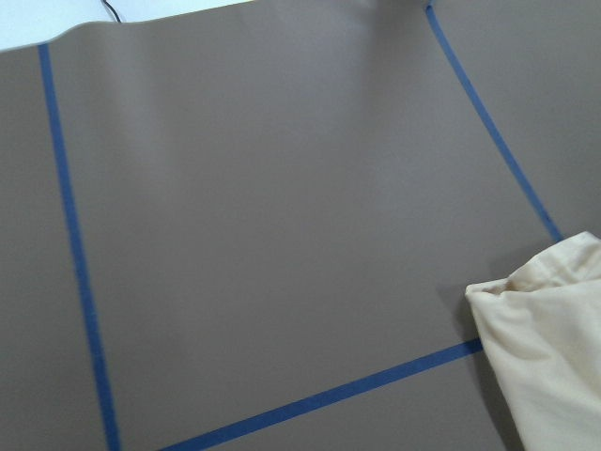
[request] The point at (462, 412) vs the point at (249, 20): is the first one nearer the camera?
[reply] yes
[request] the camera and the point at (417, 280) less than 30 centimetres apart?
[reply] no
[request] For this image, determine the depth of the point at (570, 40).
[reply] Depth: 48.9 centimetres.
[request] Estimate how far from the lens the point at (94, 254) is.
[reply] Looks like 42.8 centimetres.
